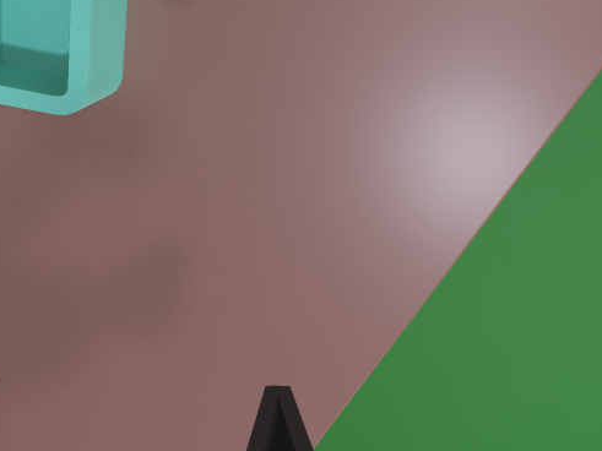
Lining the jaws up with the tray near (26, 16) requires a translation of 3.8 inches left and 2.3 inches up.
The planar move that aligns the end effector with the spot at pixel (439, 129) is 3.5 inches right and 0.2 inches up.
The forward distance from the fingertips along the tool axis to the tray near (26, 16) is 8.1 inches.
